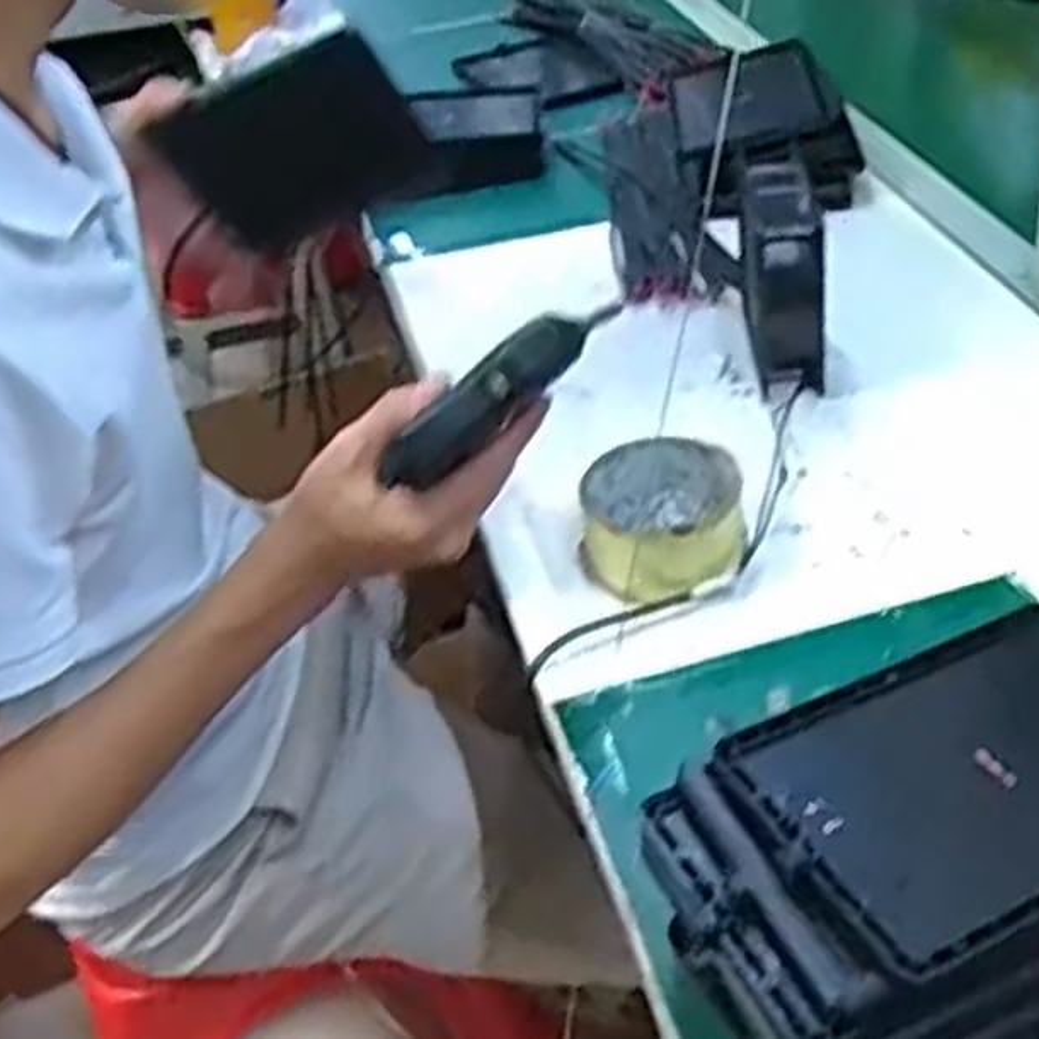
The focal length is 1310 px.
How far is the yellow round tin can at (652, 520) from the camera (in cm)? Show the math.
Endpoints: (660, 435), (660, 601)
Real size: about 8.6 cm
Size in the image = 601 - 435 = 166 px
Distance from the camera = focal length * real size / size in the image = 1310 * 8.6 / 166 = 67.9 cm
